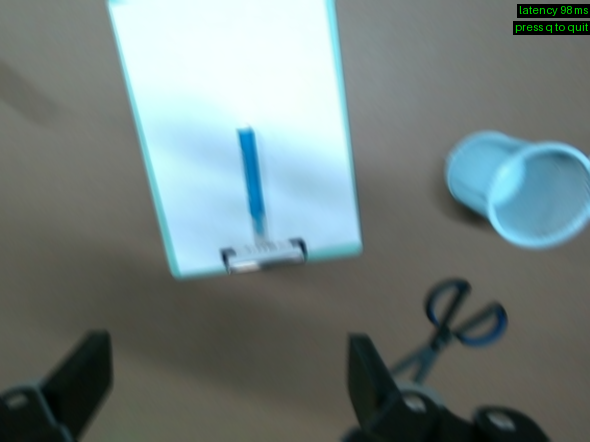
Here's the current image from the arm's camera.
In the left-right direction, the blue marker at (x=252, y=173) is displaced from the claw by 6 millimetres to the right.
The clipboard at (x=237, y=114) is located 300 millimetres from the end effector's fingertips.
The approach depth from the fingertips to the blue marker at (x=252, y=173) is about 272 millimetres.
